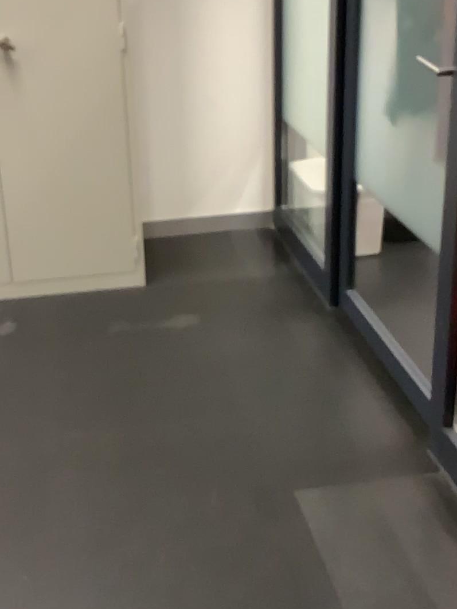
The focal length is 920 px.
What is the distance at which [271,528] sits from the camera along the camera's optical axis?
2.23 meters

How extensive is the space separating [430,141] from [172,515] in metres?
1.16

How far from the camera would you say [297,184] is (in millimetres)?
3986

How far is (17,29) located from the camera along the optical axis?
3069mm

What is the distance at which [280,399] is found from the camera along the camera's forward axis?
2770 millimetres

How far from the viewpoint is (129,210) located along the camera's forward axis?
3441 mm

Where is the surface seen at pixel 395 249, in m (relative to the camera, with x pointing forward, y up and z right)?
(3.69, 0.22, 0.67)

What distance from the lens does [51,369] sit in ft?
9.66

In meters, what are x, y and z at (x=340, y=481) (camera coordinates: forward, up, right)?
(2.41, -0.45, 0.28)

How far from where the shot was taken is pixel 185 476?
243cm

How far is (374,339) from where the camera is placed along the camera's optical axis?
3.03 meters

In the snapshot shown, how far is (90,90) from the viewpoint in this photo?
321 cm

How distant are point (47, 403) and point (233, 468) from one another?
64 cm

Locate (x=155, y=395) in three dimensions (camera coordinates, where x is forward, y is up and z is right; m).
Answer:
(2.80, -0.27, -0.22)
